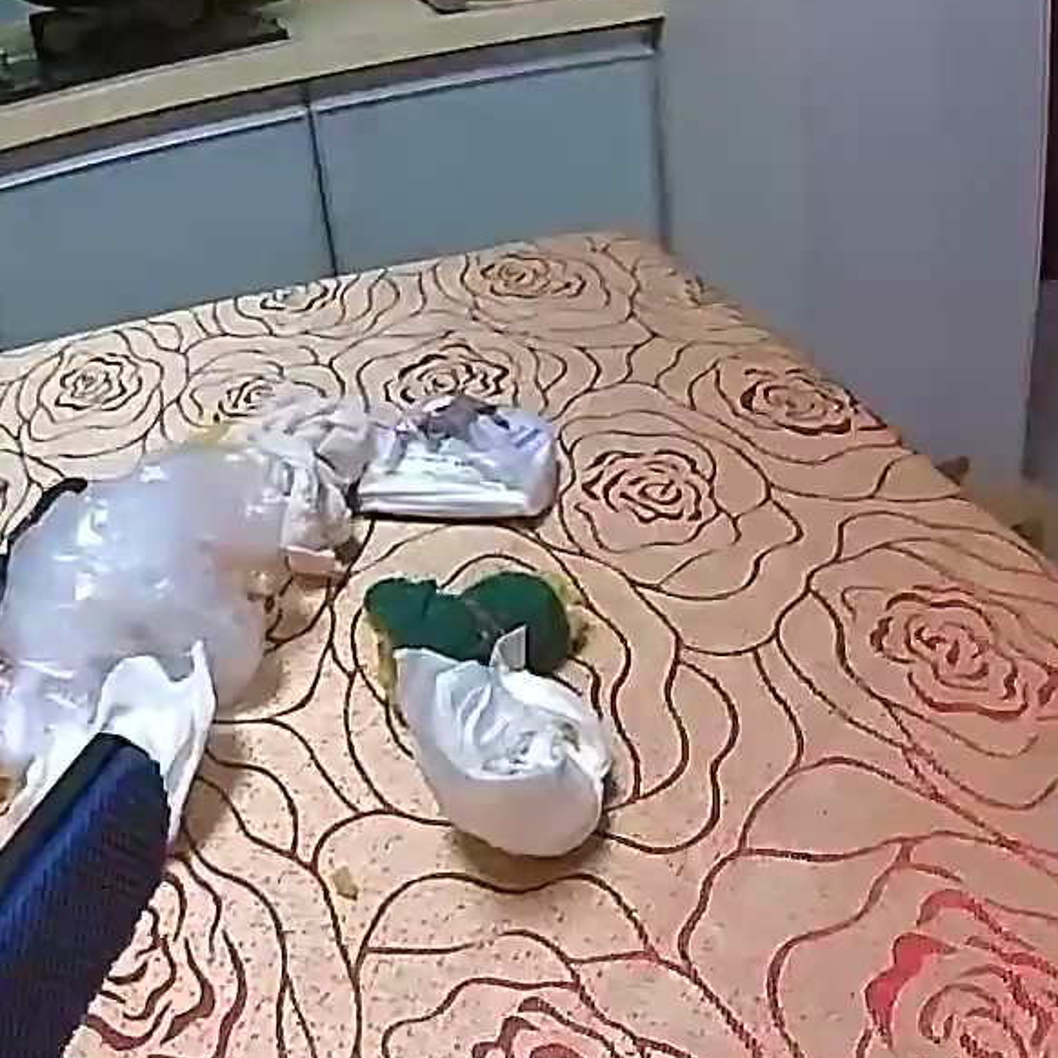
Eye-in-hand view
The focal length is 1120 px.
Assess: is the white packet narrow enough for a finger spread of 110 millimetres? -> yep
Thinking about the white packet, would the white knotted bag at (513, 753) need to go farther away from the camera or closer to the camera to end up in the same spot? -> farther
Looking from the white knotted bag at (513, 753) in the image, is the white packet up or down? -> up
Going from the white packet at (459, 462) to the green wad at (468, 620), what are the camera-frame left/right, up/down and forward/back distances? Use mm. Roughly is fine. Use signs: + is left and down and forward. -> -17, 45, -105
